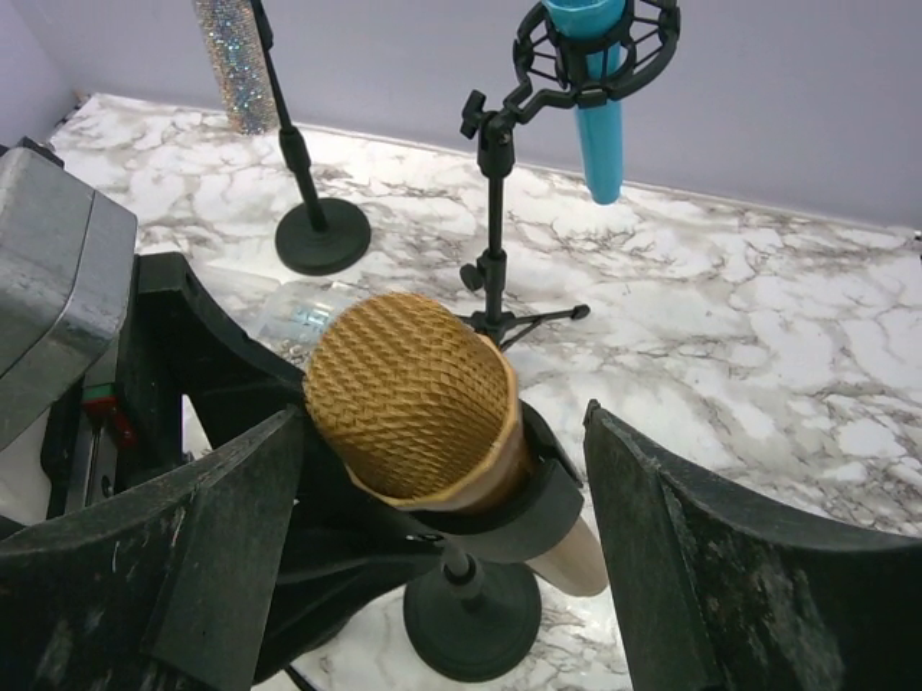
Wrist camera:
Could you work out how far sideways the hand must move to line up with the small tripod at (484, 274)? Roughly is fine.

2 centimetres to the right

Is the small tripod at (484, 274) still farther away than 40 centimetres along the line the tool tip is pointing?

no

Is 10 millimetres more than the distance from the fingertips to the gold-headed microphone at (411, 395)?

no

